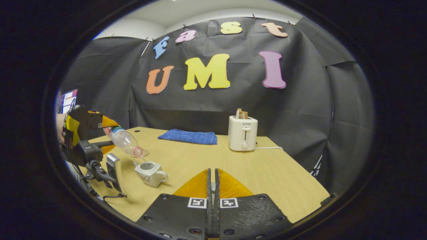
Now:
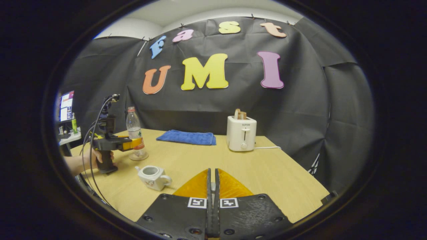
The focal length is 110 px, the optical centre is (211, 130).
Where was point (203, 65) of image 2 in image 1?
[205, 65]
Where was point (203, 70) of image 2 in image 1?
[205, 70]
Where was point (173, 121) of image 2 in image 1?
[176, 121]
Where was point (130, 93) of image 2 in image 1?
[133, 92]
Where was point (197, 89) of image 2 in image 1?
[199, 88]
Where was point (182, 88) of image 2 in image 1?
[184, 87]
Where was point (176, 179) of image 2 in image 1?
[174, 176]
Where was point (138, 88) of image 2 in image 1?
[142, 87]
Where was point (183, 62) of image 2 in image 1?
[186, 62]
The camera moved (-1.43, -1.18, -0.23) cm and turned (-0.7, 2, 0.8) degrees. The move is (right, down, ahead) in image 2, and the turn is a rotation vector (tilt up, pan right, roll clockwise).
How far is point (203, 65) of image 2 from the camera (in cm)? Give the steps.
Same point in image 1: (205, 65)
Lens distortion: too large to triangulate
Estimated depth ≈ 69.3 cm
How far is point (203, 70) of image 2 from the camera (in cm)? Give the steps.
Same point in image 1: (205, 70)
Lens distortion: too large to triangulate
Estimated depth ≈ 70.2 cm
